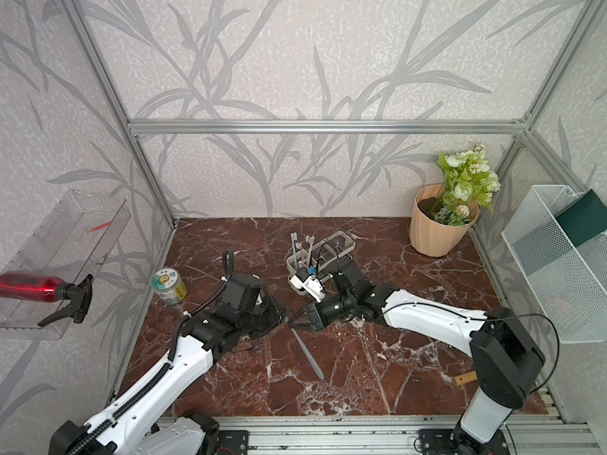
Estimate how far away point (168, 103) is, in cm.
92.4
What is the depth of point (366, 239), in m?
1.18
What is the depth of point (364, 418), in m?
0.82
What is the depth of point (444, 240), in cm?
104.1
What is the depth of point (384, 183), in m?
1.16
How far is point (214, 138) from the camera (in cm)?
101.4
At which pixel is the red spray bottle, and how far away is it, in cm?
(38, 287), 55.6 cm
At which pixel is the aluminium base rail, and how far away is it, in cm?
(276, 444), 76.7 cm
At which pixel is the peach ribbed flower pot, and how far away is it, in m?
(431, 237), 1.029 m
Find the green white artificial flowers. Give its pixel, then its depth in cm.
(470, 183), 93.3 cm
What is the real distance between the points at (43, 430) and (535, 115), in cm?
146.4
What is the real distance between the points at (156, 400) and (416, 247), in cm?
91.9
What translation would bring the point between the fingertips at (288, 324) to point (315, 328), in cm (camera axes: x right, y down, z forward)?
6.5, -0.8, -7.1
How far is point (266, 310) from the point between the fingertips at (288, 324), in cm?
10.8
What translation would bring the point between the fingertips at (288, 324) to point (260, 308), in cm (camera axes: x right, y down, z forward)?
-5.4, -5.8, -9.3
